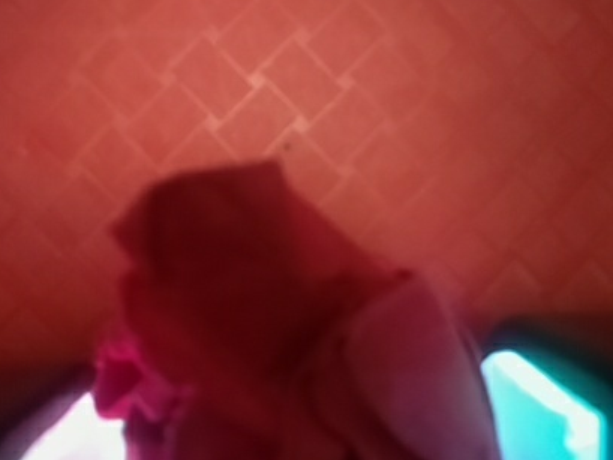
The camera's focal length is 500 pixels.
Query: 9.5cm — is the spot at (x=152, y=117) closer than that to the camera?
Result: yes
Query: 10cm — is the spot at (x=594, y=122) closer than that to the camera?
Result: yes
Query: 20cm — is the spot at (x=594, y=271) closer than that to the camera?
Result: yes
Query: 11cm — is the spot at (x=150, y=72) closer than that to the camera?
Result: yes
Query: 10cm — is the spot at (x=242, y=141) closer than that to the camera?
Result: yes
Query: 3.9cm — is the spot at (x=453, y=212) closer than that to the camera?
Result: no
